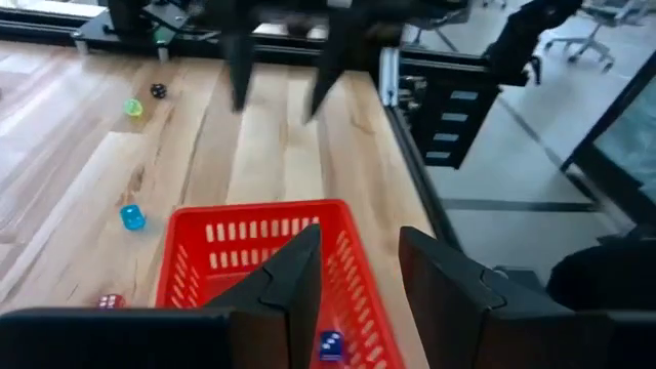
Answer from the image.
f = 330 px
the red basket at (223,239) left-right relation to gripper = Left.
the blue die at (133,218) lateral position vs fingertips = 6.4 inches to the left.
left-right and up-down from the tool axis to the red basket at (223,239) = 3.3 inches to the left / 2.2 inches down.
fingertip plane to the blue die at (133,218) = 5.3 inches.
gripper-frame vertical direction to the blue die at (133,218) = Down.
